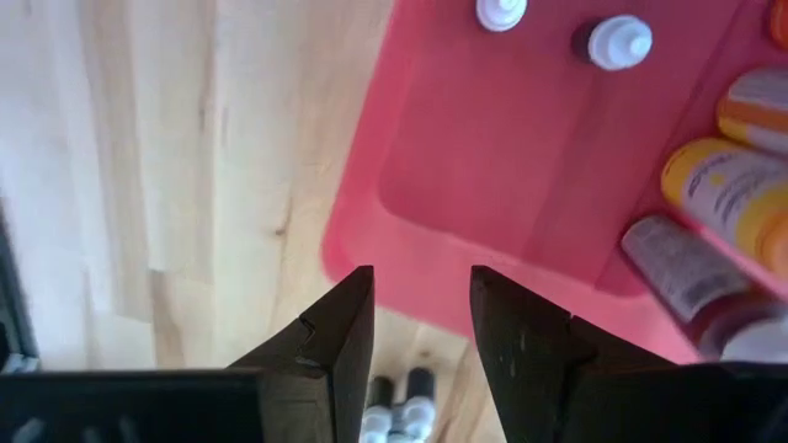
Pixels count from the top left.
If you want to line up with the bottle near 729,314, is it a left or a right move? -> right
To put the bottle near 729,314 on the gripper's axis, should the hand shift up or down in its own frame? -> down
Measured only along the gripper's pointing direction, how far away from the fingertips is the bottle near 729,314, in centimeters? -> 2.0
